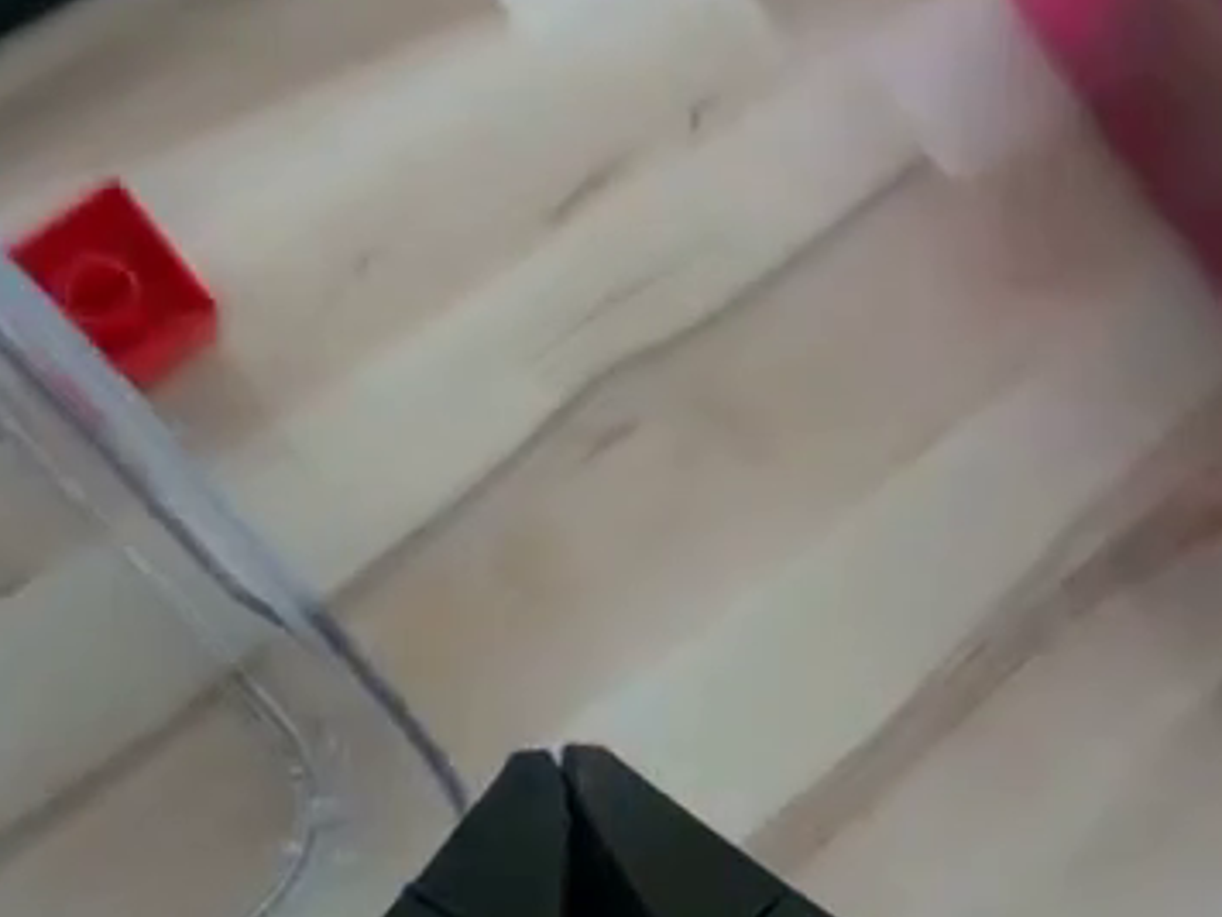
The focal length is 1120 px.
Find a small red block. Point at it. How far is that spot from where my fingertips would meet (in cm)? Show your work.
Where the fingertips would meet: pixel (562, 792), depth ≈ 11.0 cm
Small red block: pixel (101, 259), depth ≈ 20.7 cm
Forward = object depth - fingertip depth = 20.7 - 11.0 = 9.7 cm
Right of the fingertips ≈ -7.7 cm
Down from the fingertips ≈ -8.2 cm
Straight-line distance = sqrt(forward^2 + right^2 + down^2) = sqrt(9.7^2 + (-7.7)^2 + (-8.2)^2) = 14.9 cm
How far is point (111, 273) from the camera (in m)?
0.209
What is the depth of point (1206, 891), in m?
0.262
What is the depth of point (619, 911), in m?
0.078
